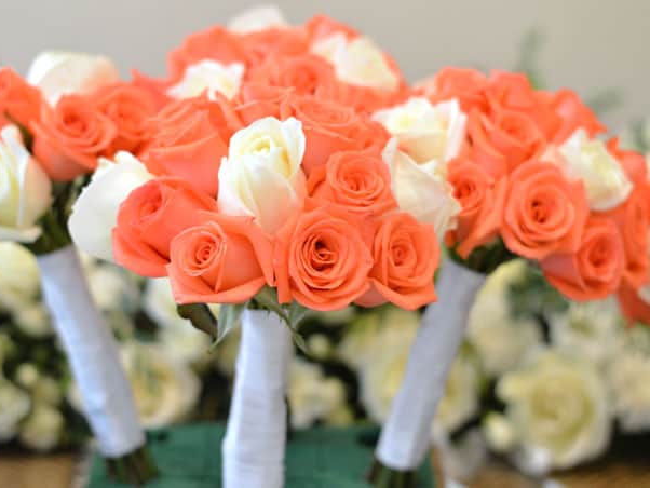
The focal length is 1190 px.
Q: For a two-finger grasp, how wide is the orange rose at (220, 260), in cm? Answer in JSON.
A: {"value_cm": 5.0}
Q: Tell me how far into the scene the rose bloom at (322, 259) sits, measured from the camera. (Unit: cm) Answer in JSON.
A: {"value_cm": 56.0}
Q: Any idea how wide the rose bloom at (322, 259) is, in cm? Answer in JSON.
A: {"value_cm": 4.8}
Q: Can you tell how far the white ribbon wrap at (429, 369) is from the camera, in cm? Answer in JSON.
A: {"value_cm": 71.2}
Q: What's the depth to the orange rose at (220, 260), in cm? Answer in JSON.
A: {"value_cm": 55.1}
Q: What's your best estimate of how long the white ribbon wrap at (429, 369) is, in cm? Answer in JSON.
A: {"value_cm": 12.7}
